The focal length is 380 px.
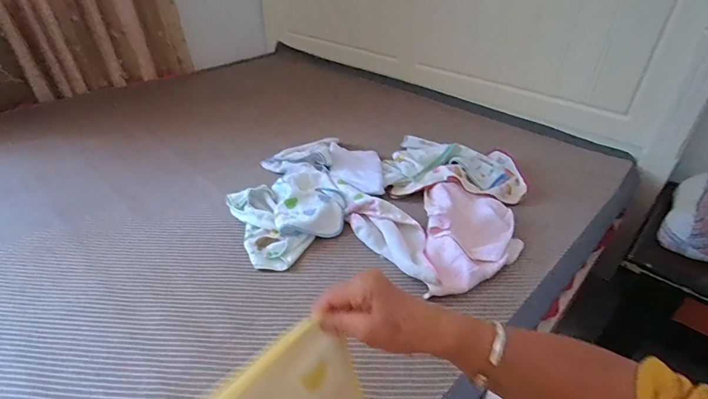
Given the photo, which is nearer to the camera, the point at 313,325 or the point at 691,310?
the point at 313,325

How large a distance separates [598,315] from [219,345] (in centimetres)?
111.6

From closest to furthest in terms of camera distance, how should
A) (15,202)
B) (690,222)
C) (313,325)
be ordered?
(313,325) < (690,222) < (15,202)

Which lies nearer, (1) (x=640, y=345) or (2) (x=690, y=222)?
(2) (x=690, y=222)

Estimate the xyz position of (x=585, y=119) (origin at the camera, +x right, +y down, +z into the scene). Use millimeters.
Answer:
(764, -263, 1256)

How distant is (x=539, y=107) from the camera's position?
129.7 centimetres

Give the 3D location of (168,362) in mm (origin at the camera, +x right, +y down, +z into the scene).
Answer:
(-311, 274, 638)

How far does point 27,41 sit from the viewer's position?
1.424m

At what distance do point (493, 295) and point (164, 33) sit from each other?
183.2 centimetres

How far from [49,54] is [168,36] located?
48.7 centimetres

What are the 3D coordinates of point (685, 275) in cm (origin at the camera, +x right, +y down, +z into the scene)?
(76.6, 17.6, 87.8)

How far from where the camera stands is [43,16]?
1435 mm

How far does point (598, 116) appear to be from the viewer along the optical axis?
1220mm

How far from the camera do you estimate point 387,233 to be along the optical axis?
2.712 feet

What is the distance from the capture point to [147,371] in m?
0.627

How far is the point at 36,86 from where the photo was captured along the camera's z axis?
1499 mm

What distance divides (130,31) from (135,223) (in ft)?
3.865

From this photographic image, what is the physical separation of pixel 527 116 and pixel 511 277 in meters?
0.784

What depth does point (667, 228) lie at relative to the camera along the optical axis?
2.969 ft

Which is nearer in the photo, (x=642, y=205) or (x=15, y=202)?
(x=15, y=202)

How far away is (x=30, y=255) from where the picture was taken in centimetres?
82.3

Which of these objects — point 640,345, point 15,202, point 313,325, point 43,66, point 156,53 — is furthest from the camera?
point 156,53

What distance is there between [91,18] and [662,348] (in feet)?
7.594
